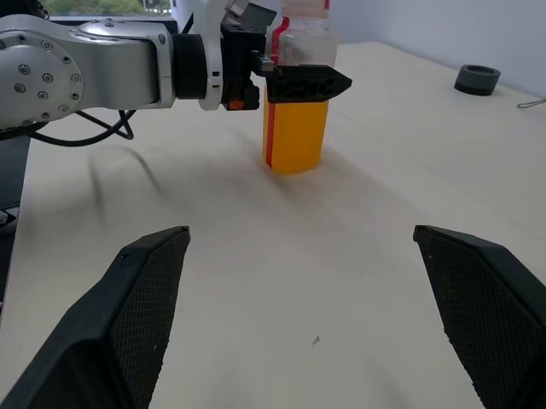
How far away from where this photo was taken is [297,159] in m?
0.350

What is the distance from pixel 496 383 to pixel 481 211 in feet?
0.972

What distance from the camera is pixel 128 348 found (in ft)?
0.204

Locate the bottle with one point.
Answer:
(296, 102)

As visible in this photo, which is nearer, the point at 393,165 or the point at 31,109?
the point at 31,109

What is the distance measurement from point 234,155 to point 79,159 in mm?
170

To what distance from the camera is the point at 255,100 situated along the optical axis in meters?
0.294

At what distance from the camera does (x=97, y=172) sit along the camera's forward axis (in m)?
0.350

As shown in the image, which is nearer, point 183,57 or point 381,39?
point 183,57

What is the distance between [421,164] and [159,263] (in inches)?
14.60

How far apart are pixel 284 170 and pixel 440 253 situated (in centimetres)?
27.1

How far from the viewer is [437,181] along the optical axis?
0.358 metres

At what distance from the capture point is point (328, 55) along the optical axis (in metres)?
0.286

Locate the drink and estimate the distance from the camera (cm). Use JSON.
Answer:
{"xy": [298, 137], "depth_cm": 33.3}

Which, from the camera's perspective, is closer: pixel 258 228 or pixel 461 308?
pixel 461 308

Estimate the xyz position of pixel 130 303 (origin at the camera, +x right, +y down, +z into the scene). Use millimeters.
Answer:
(-26, 19, 64)

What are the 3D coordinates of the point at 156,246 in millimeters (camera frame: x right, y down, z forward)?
(-26, 10, 79)

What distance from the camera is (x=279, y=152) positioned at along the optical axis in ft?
1.119

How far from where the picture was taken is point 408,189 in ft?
1.123
